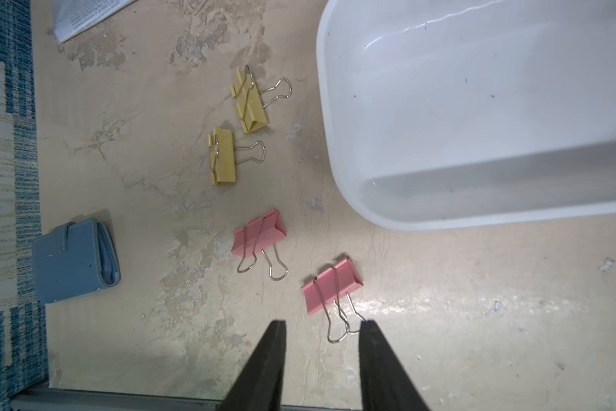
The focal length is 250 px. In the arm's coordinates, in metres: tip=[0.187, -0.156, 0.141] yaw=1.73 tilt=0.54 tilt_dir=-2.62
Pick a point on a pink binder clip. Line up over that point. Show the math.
Pink binder clip: at (332, 286)
Going straight down, the gripper lands at: (354, 256)
Error right in the image ≈ -0.018 m
Error up in the image ≈ -0.022 m
Image right, in the arm's axes = (cos(yaw), sin(yaw)) = (cos(1.73), sin(1.73)) = (-0.159, 0.987)
Image up, in the arm's axes = (-sin(yaw), cos(yaw)) = (-0.987, -0.159)
Move = error right * image right + error up * image up = -0.018 * (-0.159, 0.987) + (-0.022) * (-0.987, -0.159) = (0.025, -0.014) m
Target = tip + move = (0.187, -0.156) + (0.025, -0.014) = (0.212, -0.170) m
Length of the move = sqrt(0.025^2 + (-0.014)^2) = 0.029 m
Lined up before moving (within 0.02 m)? 0.029 >= 0.02, so no
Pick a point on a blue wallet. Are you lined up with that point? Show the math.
Blue wallet: at (75, 260)
Going straight down, the gripper lands at: (354, 256)
Error right in the image ≈ -0.309 m
Error up in the image ≈ -0.016 m
Image right, in the arm's axes = (cos(yaw), sin(yaw)) = (cos(1.73), sin(1.73)) = (-0.159, 0.987)
Image up, in the arm's axes = (-sin(yaw), cos(yaw)) = (-0.987, -0.159)
Move = error right * image right + error up * image up = -0.309 * (-0.159, 0.987) + (-0.016) * (-0.987, -0.159) = (0.065, -0.302) m
Target = tip + move = (0.187, -0.156) + (0.065, -0.302) = (0.252, -0.458) m
Length of the move = sqrt(0.065^2 + (-0.302)^2) = 0.309 m
Lined up (within 0.02 m)? 0.309 >= 0.02, so no
